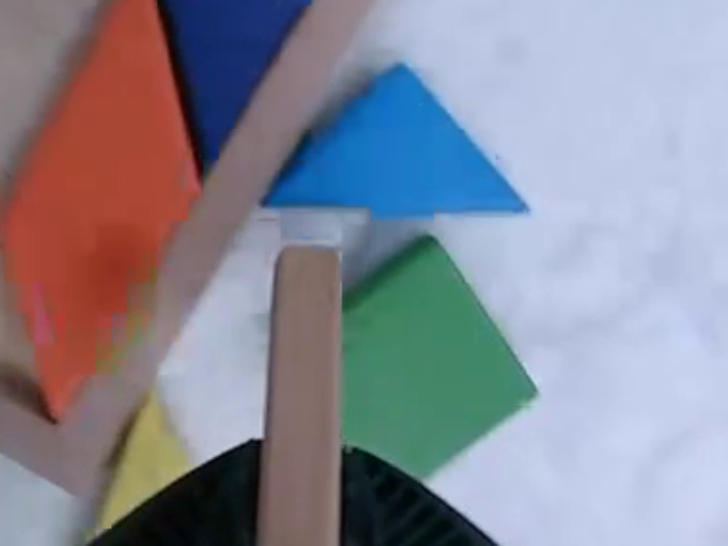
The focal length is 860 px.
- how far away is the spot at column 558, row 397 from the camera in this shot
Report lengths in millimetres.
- approx. 169 mm
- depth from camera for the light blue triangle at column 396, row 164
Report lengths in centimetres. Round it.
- approx. 15 cm
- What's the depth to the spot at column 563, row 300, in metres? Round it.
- approx. 0.17 m
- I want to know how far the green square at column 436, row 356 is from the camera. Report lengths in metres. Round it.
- approx. 0.16 m
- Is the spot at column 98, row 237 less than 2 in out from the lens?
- no
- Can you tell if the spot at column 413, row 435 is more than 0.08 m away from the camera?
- yes
